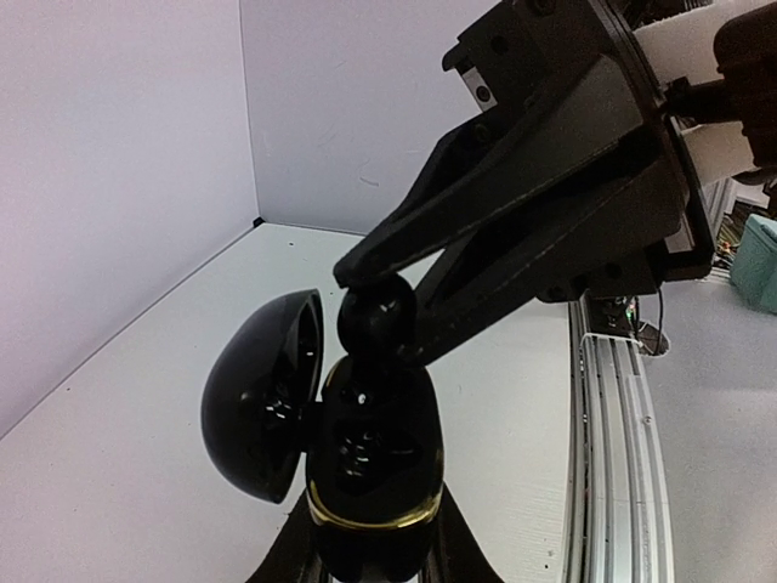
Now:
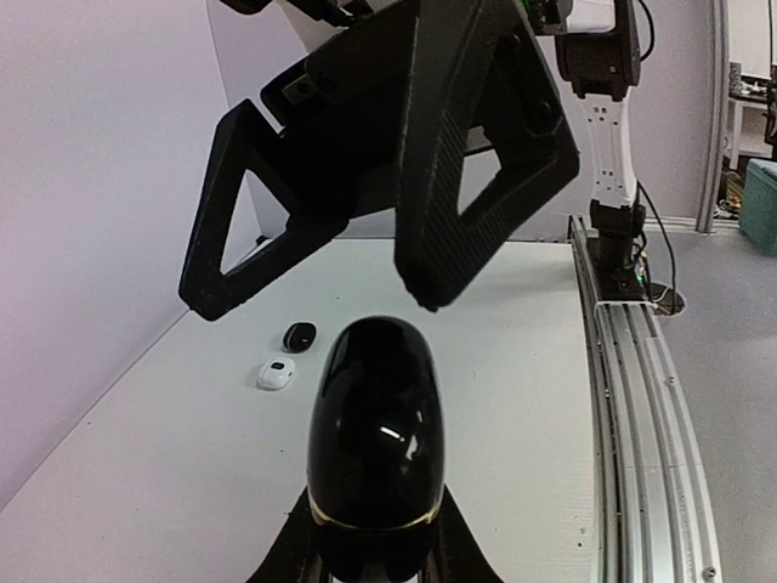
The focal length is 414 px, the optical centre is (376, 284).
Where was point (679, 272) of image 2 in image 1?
[666, 315]
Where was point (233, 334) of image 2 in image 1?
[223, 316]
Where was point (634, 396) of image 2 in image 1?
[611, 430]
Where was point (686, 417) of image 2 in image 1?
[658, 456]
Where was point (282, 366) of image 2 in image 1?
hidden
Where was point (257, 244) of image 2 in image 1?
[254, 226]
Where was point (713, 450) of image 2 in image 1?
[679, 491]
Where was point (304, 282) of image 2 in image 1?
[298, 271]
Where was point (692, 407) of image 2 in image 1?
[665, 448]
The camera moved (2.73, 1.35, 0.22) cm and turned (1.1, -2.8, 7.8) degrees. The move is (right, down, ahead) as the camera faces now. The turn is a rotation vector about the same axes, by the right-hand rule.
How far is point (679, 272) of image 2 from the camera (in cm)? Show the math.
In image 1: (666, 315)
Lens distortion: too large to triangulate
Depth ~ 58.8 cm
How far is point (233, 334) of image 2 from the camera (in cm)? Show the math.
In image 1: (223, 316)
Lens distortion: too large to triangulate
Depth ~ 66.5 cm
